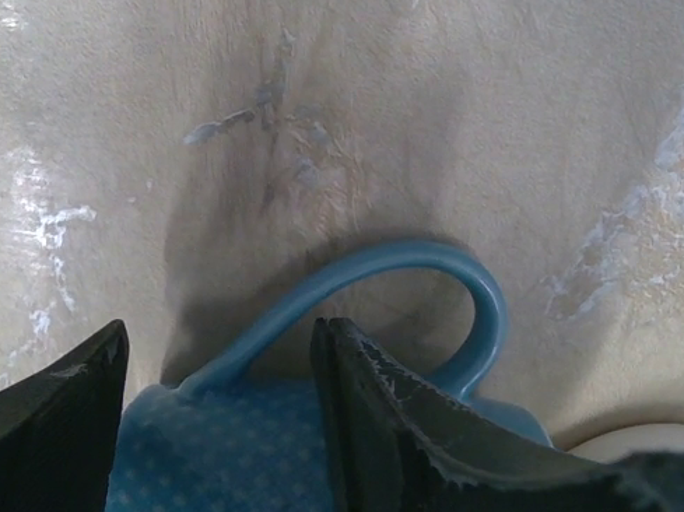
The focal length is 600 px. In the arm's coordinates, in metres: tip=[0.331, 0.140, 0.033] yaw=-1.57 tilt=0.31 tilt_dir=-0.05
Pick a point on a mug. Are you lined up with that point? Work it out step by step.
Mug: pixel (220, 472)
Where the gripper would land: (235, 283)
Error right in the picture ≈ -0.003 m
Error up in the picture ≈ -0.021 m
Picture right, in the arm's axes = (cos(yaw), sin(yaw)) = (cos(-1.57), sin(-1.57)) = (0.001, -1.000)
Picture up, in the arm's axes = (-sin(yaw), cos(yaw)) = (1.000, 0.001)
Move = error right × picture right + error up × picture up = -0.003 × (0.001, -1.000) + (-0.021) × (1.000, 0.001) = (-0.021, 0.003) m
Goal = tip + move = (0.331, 0.140) + (-0.021, 0.003) = (0.310, 0.143) m
Length of the move = √((-0.021)² + 0.003²) = 0.021 m
Lined up (within 0.02 m)? 0.021 ≥ 0.02, so no
